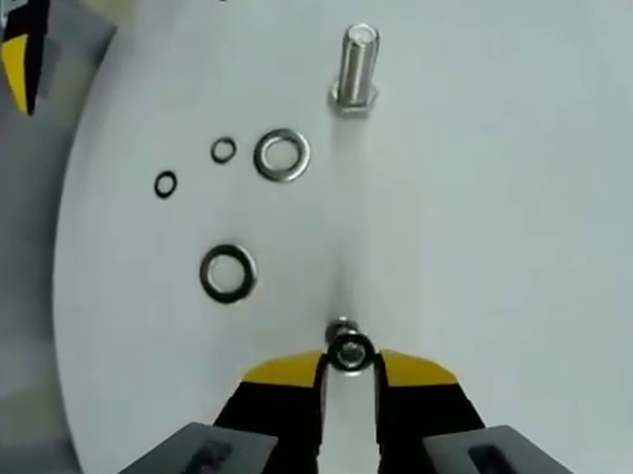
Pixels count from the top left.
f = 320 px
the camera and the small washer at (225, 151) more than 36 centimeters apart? no
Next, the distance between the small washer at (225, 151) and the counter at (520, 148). 21.3 centimeters
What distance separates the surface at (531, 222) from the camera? 18.9 centimeters
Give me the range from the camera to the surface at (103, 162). 20.4 centimeters
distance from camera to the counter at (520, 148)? 19.8 centimeters
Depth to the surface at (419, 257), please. 18.8 centimeters
